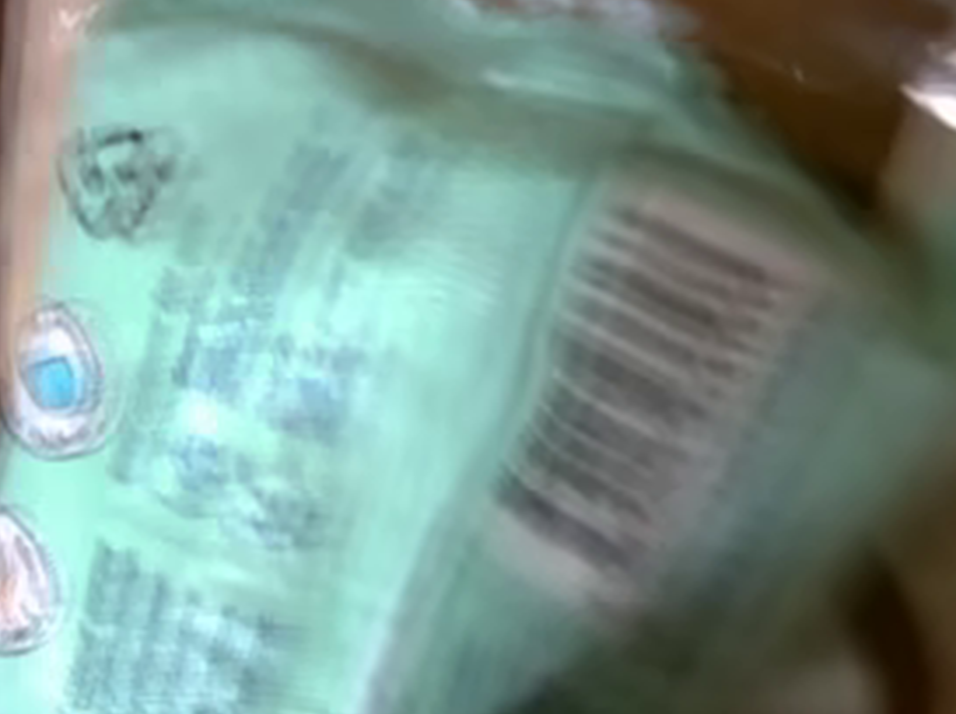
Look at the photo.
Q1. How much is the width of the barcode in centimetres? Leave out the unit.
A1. 1.5

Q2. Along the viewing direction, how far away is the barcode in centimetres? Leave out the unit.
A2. 8.1

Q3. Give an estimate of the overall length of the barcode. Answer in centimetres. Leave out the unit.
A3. 2.9

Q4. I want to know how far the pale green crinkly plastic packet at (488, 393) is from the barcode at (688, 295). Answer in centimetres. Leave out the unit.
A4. 1.7

